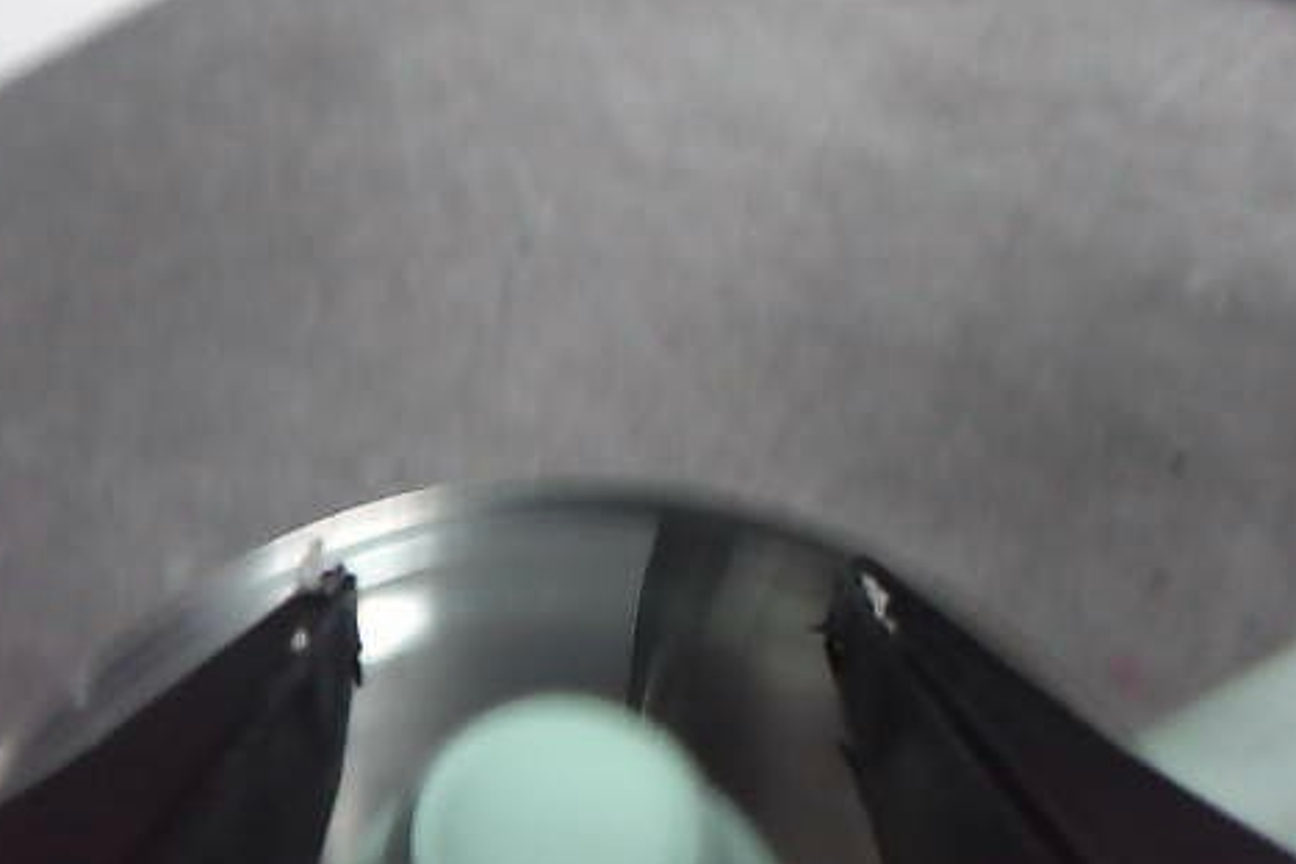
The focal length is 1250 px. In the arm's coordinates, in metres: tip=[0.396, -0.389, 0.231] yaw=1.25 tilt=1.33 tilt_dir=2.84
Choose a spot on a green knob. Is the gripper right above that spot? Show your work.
Green knob: at (558, 834)
Spot straight below the gripper: (617, 683)
Gap right in the image: about -0.006 m
Gap up in the image: about -0.018 m
Image right, in the arm's axes = (cos(yaw), sin(yaw)) = (cos(1.25), sin(1.25)) = (0.315, 0.949)
Image up, in the arm's axes = (-sin(yaw), cos(yaw)) = (-0.949, 0.315)
Move = gap right * image right + gap up * image up = -0.006 * (0.315, 0.949) + (-0.018) * (-0.949, 0.315) = (0.015, -0.011) m
New position = tip + move = (0.396, -0.389) + (0.015, -0.011) = (0.411, -0.400) m
Distance to move = sqrt(0.015^2 + (-0.011)^2) = 0.019 m
Lined up (within 0.02 m)? 0.019 < 0.02, so yes
